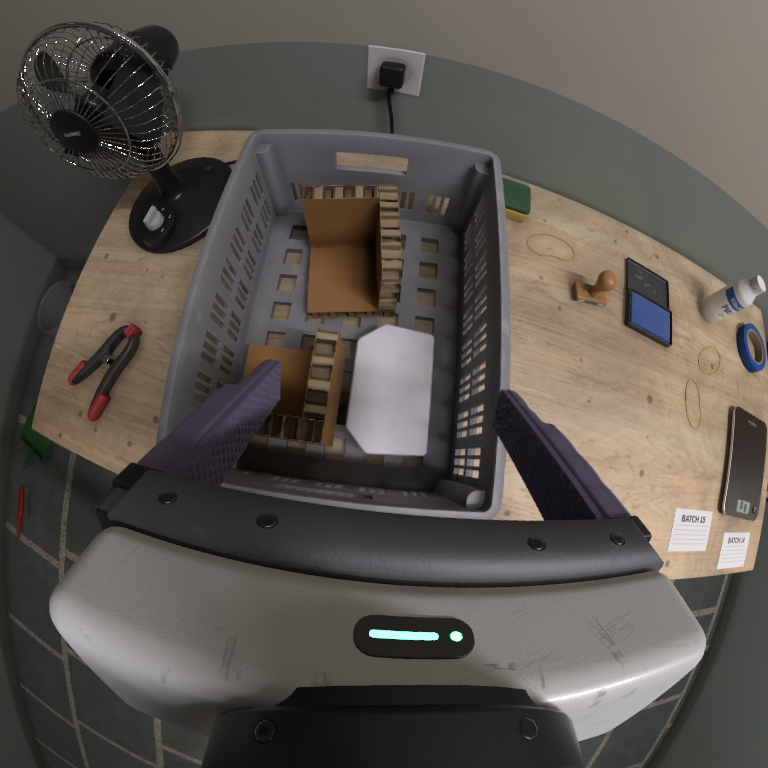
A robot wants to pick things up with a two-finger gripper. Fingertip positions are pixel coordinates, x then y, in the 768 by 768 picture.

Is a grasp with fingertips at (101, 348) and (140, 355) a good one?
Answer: Yes

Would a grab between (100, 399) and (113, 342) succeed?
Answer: No

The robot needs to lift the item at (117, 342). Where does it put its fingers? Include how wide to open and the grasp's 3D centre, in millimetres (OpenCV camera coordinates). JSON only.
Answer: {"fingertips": [[90, 354], [117, 386]], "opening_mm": 86, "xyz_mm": [-429, -21, 437]}

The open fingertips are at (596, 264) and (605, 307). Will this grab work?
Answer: Yes

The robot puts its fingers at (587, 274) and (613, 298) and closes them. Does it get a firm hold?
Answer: Yes

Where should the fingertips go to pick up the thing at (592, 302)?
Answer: [[582, 268], [619, 300]]

